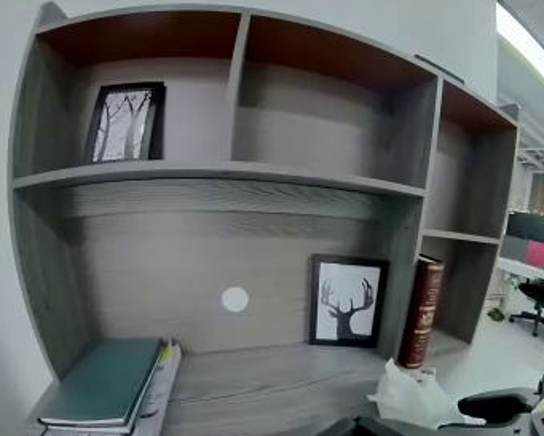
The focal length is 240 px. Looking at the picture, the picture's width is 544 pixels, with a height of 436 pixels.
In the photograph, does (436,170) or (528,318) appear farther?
(528,318)

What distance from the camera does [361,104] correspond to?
1.537 feet

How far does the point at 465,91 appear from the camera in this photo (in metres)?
0.350

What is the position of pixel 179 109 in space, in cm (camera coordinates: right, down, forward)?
(-16.2, -18.9, 43.5)

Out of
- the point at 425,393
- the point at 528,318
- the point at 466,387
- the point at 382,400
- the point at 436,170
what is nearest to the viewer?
the point at 425,393

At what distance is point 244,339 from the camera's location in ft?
1.531

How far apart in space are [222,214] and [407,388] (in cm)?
40.8

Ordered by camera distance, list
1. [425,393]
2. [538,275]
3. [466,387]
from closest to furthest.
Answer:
[425,393], [466,387], [538,275]

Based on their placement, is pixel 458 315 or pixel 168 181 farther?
pixel 458 315

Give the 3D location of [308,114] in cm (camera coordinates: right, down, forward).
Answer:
(6.0, -19.5, 45.8)

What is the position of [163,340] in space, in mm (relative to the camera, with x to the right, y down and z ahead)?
(-228, 224, 442)

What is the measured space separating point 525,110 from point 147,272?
4.356 m

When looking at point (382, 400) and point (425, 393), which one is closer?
point (425, 393)

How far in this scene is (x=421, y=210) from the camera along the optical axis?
1.163 feet

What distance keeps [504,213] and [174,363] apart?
758 millimetres

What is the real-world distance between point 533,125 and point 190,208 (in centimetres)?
467.6

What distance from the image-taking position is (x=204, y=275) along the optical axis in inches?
17.79

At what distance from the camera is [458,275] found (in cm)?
48.8

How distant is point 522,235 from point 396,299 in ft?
8.414

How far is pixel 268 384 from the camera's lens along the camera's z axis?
0.350 metres

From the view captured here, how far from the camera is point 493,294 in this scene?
2.005 metres

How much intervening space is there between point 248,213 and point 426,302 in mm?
359

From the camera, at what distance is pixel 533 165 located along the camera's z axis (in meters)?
3.221
